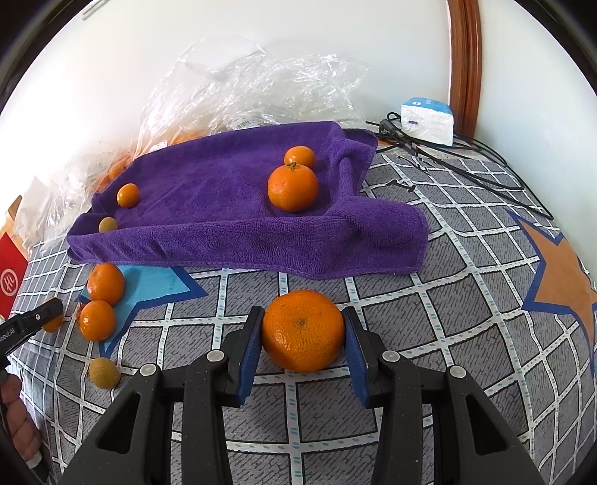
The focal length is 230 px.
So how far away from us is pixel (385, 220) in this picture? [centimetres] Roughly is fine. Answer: It's 13 cm away.
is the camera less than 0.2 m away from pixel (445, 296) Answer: yep
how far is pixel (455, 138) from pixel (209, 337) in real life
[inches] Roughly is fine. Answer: The distance is about 20 in.
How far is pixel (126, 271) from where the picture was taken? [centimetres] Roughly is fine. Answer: 17 cm, roughly.
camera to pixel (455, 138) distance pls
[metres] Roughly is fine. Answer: Roughly 0.33 m.
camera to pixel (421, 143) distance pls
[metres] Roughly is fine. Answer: Approximately 0.29 m.
